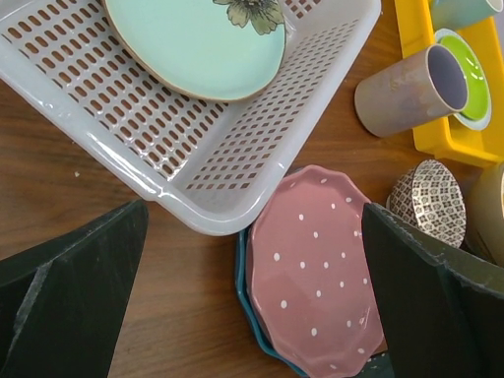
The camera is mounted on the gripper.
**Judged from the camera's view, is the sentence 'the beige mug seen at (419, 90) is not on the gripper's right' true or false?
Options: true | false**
false

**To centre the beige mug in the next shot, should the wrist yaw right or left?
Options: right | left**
right

